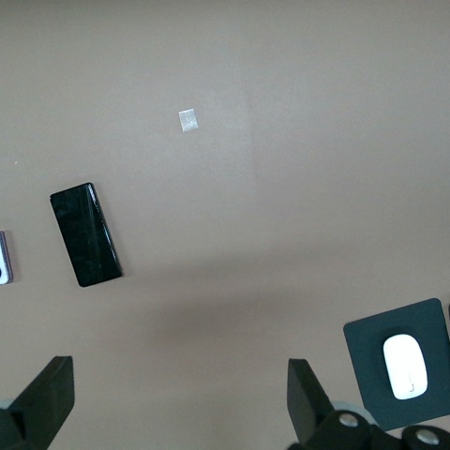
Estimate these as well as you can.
Question: How long is the phone seen at (x=77, y=208) in cm? No need to be exact.
Answer: Best guess, 15 cm.

Question: How long is the white mouse seen at (x=406, y=369) in cm? No need to be exact.
Answer: Best guess, 11 cm.

Question: Estimate the white mouse seen at (x=406, y=369)'s real width, not how big it looks in the image. Answer in cm. No need to be exact.
Answer: Probably around 6 cm.

Question: For my lab report, what is the width of the phone seen at (x=77, y=208) in cm? No need to be exact.
Answer: Close to 7 cm.

Question: The white mouse seen at (x=406, y=369) is how far from the phone seen at (x=77, y=208) in cm? No need to be exact.
Answer: Looks like 58 cm.

